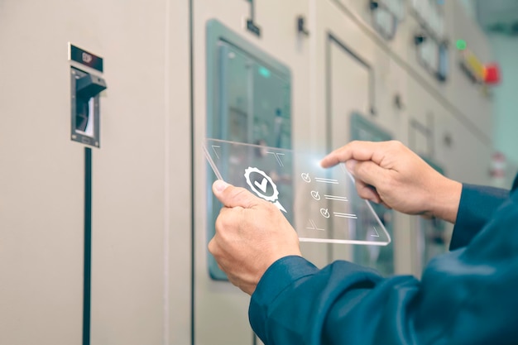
Prompt: What distance is the wall-mounted switch box located at x=85, y=97 from the camera at in m? Return JSON.
Response: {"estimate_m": 1.32}

